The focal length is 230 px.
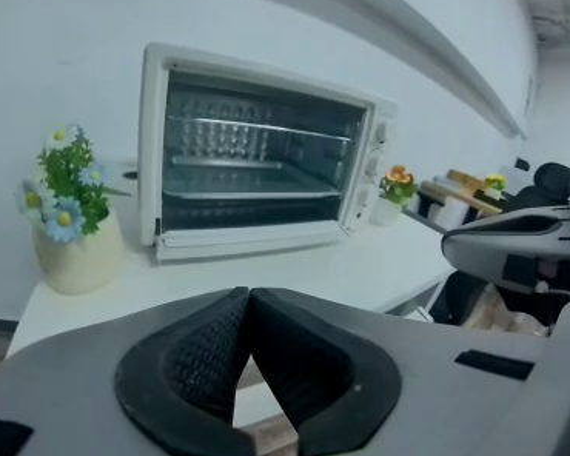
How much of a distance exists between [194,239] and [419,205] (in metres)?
1.293

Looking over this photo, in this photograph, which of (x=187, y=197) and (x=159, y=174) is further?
(x=187, y=197)

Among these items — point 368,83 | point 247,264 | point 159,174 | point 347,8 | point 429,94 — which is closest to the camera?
point 159,174

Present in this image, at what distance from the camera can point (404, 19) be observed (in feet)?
2.393

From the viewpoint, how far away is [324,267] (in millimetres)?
373

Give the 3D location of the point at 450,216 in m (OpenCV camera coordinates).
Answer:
(0.953, -0.029, 1.252)

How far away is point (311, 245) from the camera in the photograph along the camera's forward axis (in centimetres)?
42.0

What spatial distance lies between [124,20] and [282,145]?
552 millimetres

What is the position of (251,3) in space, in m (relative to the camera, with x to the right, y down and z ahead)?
(-0.074, -0.663, 0.491)

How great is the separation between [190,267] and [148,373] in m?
0.263

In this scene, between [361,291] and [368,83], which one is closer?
[361,291]

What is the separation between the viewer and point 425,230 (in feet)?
1.949

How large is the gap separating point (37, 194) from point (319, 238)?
1.254 feet

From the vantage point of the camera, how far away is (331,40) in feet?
2.238

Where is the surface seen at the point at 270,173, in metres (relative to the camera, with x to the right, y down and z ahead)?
(-0.031, -0.120, 0.503)

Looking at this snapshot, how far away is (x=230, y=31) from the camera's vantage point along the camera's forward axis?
1.668 ft

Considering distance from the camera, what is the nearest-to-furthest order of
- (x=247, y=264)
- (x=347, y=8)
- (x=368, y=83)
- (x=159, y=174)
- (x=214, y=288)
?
(x=159, y=174) → (x=214, y=288) → (x=247, y=264) → (x=347, y=8) → (x=368, y=83)

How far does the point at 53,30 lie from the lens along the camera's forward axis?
26.6 centimetres

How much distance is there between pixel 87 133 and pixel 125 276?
0.503 meters

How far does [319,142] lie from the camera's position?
46.7 centimetres

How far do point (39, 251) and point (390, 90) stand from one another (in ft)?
4.170

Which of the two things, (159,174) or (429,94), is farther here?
(429,94)

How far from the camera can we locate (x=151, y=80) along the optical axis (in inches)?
7.04
